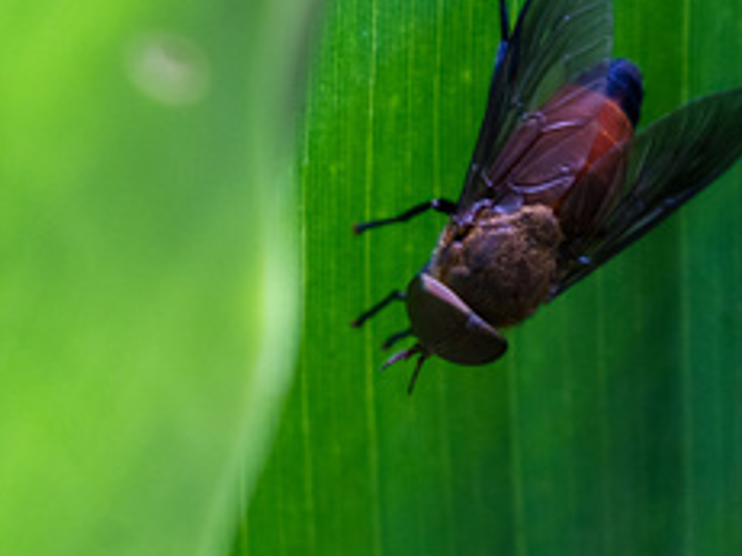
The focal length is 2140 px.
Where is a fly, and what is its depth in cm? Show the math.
Location: (557, 171)
Edges: (409, 390), (631, 62)
Span in pixels = sqrt((631 - 409)**2 + (390 - 62)**2) = 396 px
True span ~ 1.9 cm
Distance from the camera = focal length * true span / span in pixels = 2140 * 1.9 / 396 = 10.3 cm
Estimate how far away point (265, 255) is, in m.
0.050
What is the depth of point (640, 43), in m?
0.098
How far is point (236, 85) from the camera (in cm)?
4.9
